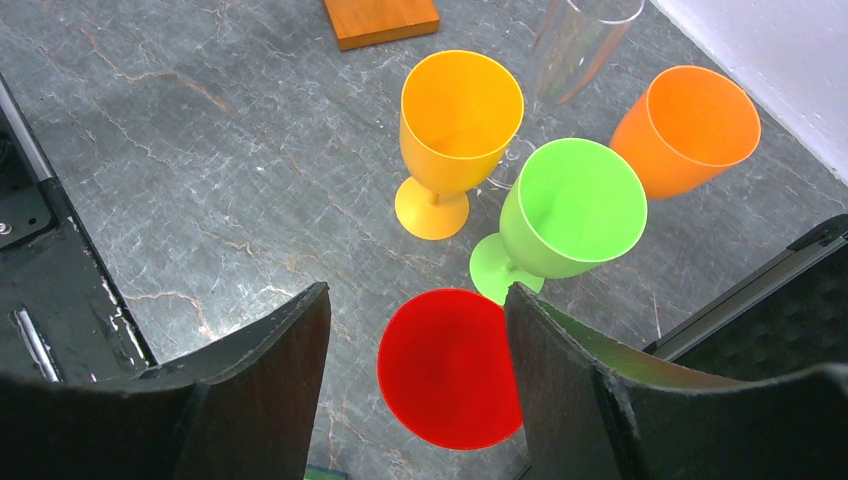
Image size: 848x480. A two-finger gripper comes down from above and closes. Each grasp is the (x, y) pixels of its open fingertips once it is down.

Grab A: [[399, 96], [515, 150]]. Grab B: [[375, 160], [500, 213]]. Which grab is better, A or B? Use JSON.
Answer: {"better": "A", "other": "slips"}

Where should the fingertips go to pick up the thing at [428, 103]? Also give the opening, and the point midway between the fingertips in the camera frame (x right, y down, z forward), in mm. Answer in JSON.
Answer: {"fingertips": [[394, 107], [517, 144]], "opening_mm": 90, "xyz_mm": [24, -81, 302]}

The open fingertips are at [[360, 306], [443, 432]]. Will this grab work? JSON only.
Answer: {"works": false, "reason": "finger_hits_object"}

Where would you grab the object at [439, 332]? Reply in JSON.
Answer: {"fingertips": [[365, 358], [508, 369]]}

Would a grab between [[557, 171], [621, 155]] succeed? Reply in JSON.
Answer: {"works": false, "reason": "finger_hits_object"}

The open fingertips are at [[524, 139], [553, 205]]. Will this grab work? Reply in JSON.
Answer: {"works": true}

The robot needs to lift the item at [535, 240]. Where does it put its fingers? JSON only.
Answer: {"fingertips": [[515, 170], [614, 264]]}

